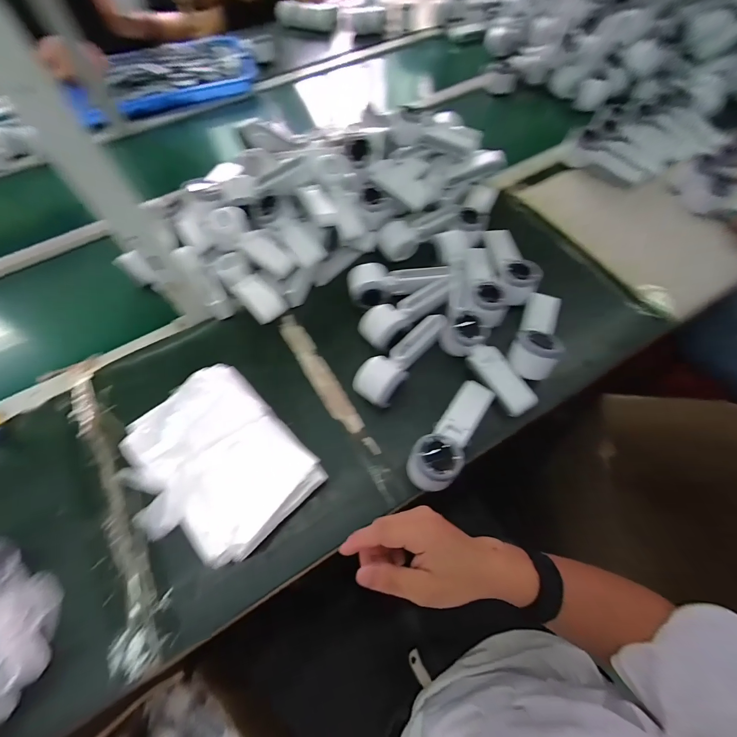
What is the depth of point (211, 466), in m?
0.408
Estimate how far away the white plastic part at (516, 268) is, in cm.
57.9
